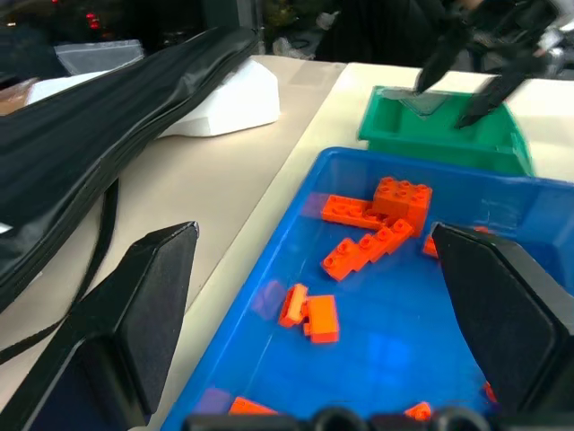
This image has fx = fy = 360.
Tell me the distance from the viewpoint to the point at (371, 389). Approximately 221 millimeters.
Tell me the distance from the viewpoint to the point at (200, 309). Approximately 274 millimeters.
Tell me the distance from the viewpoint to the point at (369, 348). Approximately 241 millimeters.
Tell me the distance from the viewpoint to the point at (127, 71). Approximately 389 millimeters.
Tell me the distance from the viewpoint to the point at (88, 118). Approximately 306 millimeters.
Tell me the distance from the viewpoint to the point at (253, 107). Approximately 467 millimeters.
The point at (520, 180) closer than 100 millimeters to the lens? Nope.
